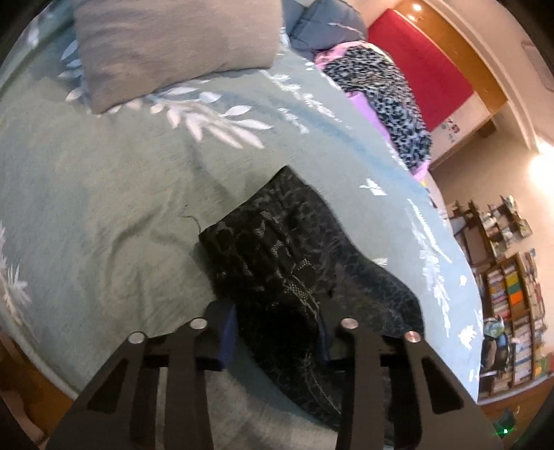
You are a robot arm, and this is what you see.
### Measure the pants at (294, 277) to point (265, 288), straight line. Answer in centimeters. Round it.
2

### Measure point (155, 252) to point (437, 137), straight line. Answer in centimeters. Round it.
416

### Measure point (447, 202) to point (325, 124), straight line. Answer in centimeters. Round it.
453

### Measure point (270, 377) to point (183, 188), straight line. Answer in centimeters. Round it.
16

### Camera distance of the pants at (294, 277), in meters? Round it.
0.13

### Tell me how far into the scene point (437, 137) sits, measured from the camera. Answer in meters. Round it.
2.64

